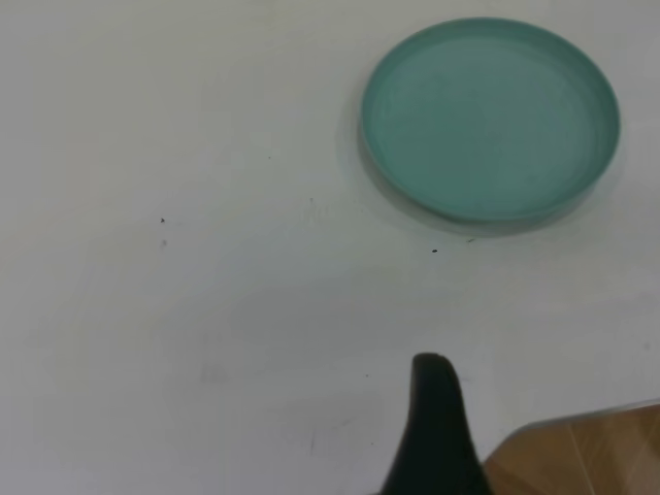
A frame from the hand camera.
Relative to the camera, pixel <72, 418> sits at a depth of 42.6 cm.
Pixel <51, 253> sits 48.3 cm from the camera.
The distance between the camera and pixel <442, 246> comes out to 46.8 cm.
